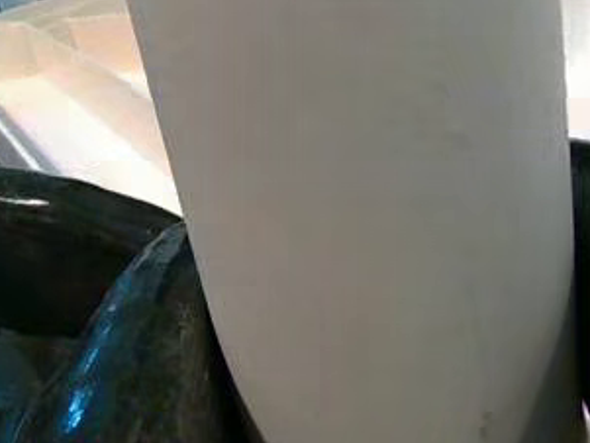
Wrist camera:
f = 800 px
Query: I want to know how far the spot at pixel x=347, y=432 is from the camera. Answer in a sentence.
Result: The spot at pixel x=347, y=432 sits about 2.7 inches away.
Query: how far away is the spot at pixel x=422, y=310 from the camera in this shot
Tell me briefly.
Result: Roughly 2.5 inches from the viewpoint.
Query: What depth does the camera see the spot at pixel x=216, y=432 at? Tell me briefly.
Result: About 2.8 inches from the camera.
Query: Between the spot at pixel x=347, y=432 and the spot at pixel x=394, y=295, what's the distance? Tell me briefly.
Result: About 0.5 inches.
